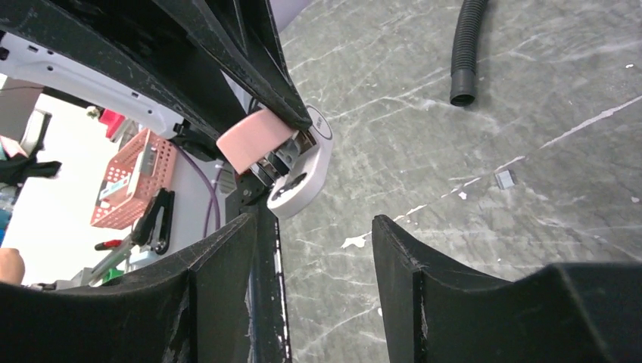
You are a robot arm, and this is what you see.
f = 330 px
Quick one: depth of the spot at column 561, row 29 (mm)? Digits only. 305
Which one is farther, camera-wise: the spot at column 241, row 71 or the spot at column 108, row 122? spot at column 108, row 122
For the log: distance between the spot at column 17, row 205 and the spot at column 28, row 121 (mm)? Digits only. 1881
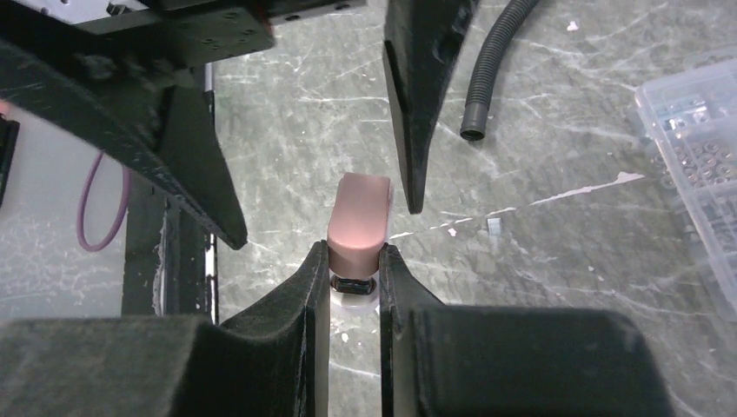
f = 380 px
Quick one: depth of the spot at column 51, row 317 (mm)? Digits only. 443
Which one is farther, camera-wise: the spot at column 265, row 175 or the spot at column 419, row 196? spot at column 265, row 175
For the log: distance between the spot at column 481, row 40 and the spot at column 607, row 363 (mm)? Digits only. 452
